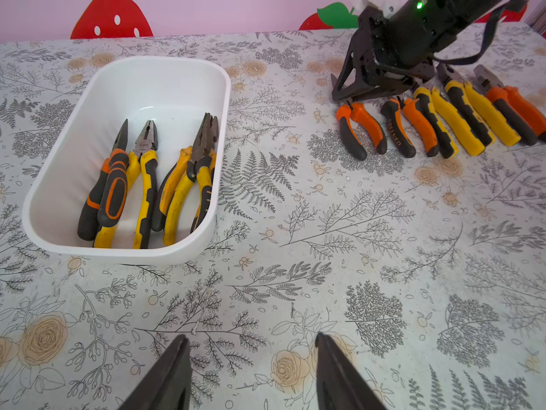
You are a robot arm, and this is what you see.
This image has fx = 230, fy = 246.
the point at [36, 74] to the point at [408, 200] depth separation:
7.8 centimeters
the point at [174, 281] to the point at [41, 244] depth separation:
5.5 centimeters
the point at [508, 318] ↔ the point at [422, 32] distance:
26.5 centimeters
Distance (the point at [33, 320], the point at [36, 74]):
38.2 centimeters
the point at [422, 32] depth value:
23.1 centimeters
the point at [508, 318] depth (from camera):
22.5 centimeters
